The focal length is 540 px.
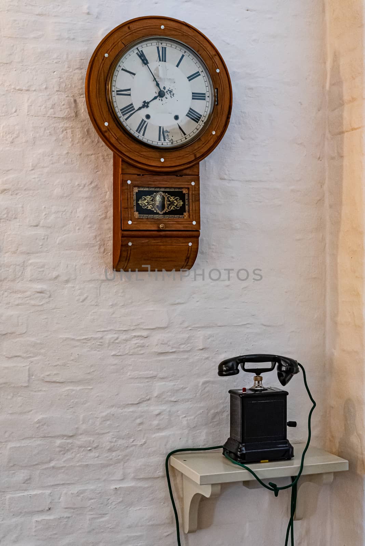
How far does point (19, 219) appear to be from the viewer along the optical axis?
5.08 ft

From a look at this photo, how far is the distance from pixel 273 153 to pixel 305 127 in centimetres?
15

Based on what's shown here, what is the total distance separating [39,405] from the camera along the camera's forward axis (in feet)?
5.07

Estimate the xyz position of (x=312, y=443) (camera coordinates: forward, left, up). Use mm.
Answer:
(1785, -432, -566)

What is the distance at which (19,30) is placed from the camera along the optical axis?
1.56 meters

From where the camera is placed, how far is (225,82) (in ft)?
5.25

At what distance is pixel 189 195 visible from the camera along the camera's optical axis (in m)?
1.57

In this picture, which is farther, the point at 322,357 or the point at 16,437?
the point at 322,357

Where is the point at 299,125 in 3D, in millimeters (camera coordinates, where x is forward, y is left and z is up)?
(1814, -396, 500)

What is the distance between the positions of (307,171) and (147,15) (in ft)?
2.34

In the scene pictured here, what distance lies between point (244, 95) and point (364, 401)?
105 cm

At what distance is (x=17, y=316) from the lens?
154 centimetres

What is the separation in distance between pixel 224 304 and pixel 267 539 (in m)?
0.78

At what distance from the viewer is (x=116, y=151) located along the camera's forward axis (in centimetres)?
151

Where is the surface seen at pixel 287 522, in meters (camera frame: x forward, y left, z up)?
(1.77, -0.34, -0.82)

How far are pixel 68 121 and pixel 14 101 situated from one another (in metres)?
0.16

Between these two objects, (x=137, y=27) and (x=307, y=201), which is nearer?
(x=137, y=27)

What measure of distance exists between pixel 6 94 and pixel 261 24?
86 centimetres

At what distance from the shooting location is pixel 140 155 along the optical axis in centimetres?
153

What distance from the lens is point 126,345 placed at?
163 centimetres

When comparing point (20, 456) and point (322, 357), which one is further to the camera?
point (322, 357)
